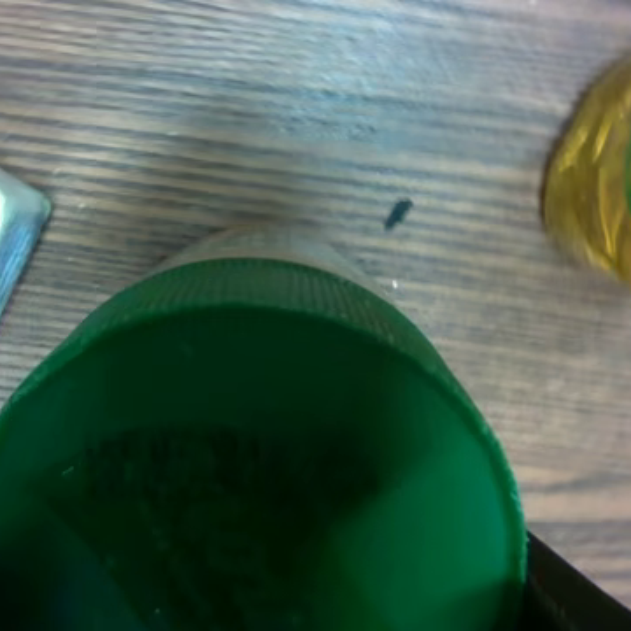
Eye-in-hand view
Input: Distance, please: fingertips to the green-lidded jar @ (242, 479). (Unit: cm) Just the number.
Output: 3.7
